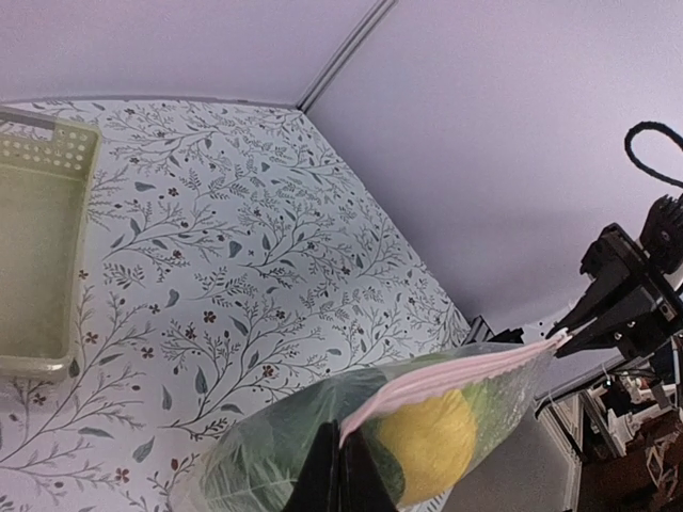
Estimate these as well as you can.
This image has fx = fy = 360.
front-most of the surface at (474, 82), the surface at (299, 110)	the surface at (474, 82)
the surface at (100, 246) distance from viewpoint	369 mm
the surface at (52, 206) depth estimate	345 mm
